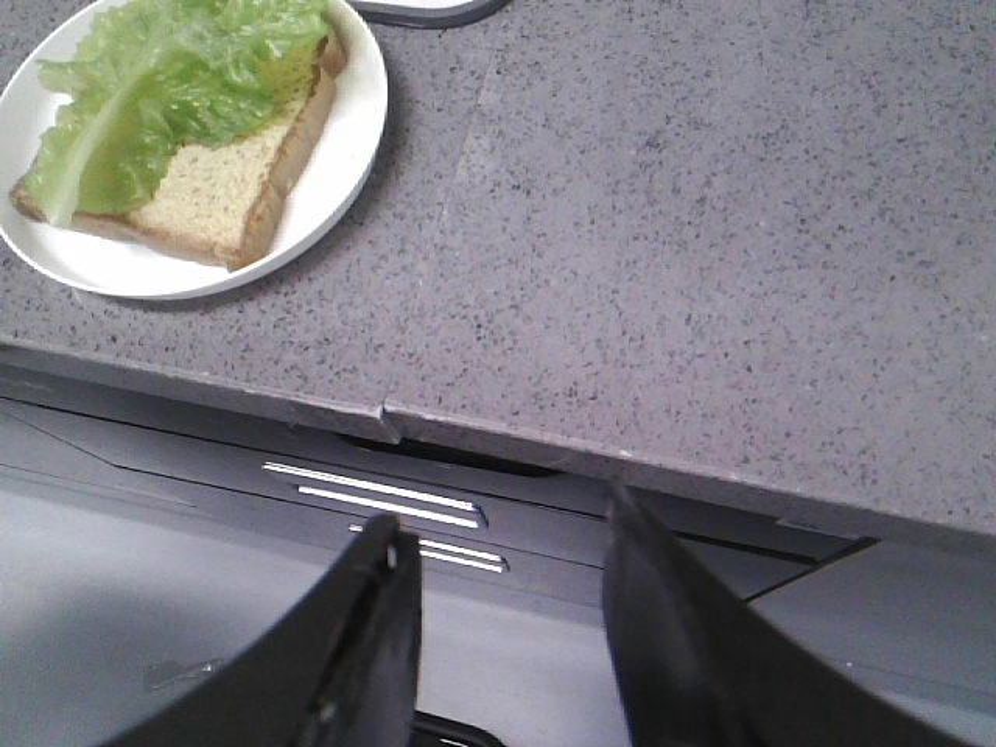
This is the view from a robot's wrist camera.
The side offset from the fingertips to the lettuce at (164,77) works out to 14.5 centimetres left.
